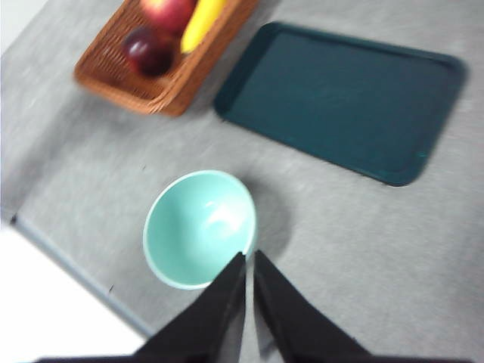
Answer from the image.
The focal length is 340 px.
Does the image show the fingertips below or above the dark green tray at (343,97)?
Below
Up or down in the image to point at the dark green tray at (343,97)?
Up
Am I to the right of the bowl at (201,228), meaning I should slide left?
Yep
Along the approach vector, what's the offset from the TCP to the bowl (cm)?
24.2 centimetres
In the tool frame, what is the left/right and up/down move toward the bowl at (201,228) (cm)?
Left 5.4 centimetres / down 12.1 centimetres
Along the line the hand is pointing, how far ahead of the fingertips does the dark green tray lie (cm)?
30.2 centimetres
